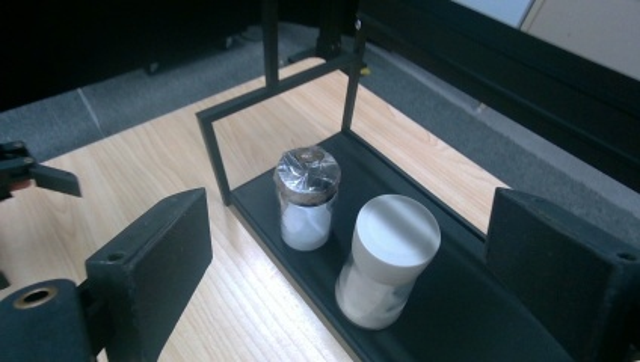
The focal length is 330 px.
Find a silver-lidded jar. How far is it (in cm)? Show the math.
Pixel: (305, 198)
Edges: (278, 198), (334, 198)
Size in pixels = 334 − 278 = 56 px
True size ≈ 6.0 cm
Depth = focal length × true size ÷ size in pixels = 330 × 6.0 ÷ 56 = 35.4 cm
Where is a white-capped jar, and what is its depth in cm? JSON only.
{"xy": [387, 261], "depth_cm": 24.1}
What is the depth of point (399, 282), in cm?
27.0
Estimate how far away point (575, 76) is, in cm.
26.2
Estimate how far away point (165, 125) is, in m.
0.58
